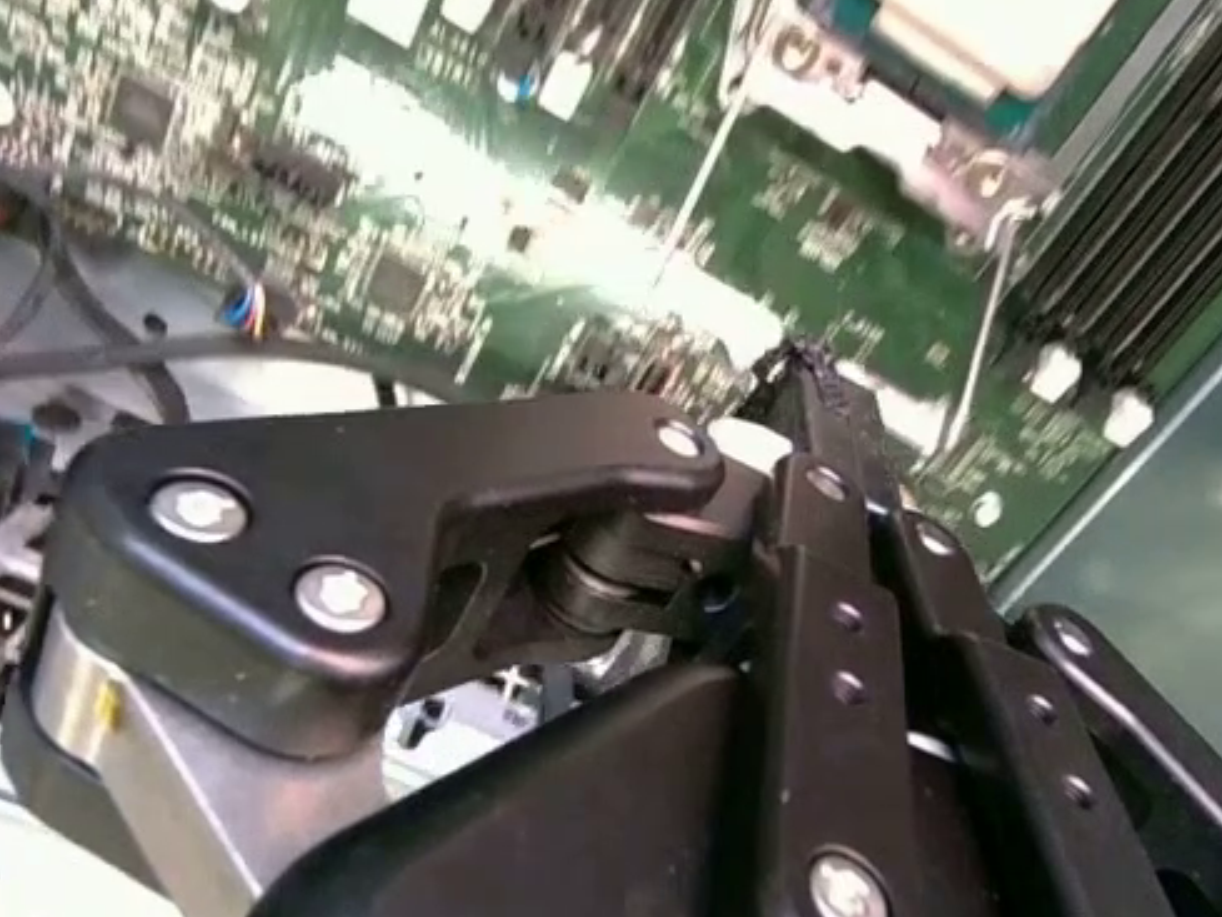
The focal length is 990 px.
[request] how wide the chip at (141, 106) is in millimetres?
[reply] 12 mm
